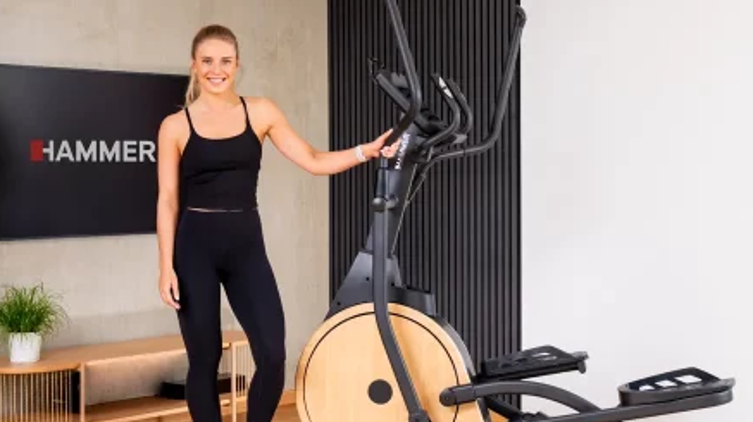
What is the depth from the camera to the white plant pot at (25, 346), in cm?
466.0
